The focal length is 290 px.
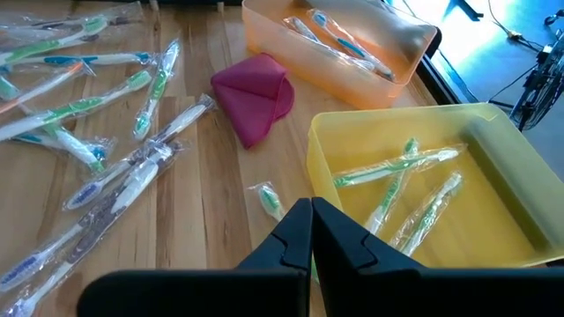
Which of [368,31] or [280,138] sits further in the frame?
[368,31]

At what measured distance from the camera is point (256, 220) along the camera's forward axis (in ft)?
0.956

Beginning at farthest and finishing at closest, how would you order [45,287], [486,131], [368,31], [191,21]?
[368,31]
[191,21]
[486,131]
[45,287]

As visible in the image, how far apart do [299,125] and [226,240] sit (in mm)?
174

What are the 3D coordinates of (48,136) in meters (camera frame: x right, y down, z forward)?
(-0.251, -0.022, 0.295)

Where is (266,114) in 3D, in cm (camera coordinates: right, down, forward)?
(-2.7, -5.6, 36.0)

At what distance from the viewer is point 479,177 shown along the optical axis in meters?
0.366

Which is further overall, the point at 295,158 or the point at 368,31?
the point at 368,31

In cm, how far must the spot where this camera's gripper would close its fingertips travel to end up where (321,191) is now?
18.4

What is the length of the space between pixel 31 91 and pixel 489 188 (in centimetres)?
56.3

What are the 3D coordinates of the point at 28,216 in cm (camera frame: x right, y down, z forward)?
(-23.7, 5.3, 25.8)

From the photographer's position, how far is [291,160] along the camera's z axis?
34.0 centimetres

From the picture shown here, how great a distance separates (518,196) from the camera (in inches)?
13.36

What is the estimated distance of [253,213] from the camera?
11.61 inches

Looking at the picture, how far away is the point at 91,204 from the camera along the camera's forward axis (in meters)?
0.270

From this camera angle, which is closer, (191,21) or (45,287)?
(45,287)

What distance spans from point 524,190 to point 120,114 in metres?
0.487

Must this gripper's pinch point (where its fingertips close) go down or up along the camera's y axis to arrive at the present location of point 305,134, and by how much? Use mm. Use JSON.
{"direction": "up", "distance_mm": 49}

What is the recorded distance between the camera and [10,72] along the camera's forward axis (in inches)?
13.30

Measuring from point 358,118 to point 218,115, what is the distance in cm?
17.2

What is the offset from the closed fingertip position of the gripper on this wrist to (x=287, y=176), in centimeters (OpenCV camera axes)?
(-1.1, 0.3, 21.7)

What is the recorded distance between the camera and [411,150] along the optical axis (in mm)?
357

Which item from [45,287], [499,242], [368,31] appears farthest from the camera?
[368,31]

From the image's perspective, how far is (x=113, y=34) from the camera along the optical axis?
40.9cm

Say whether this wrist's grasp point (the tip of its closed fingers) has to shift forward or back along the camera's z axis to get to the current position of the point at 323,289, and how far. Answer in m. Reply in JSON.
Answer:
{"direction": "back", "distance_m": 0.025}

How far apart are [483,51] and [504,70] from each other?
0.242 metres

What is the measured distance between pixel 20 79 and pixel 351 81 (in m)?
0.407
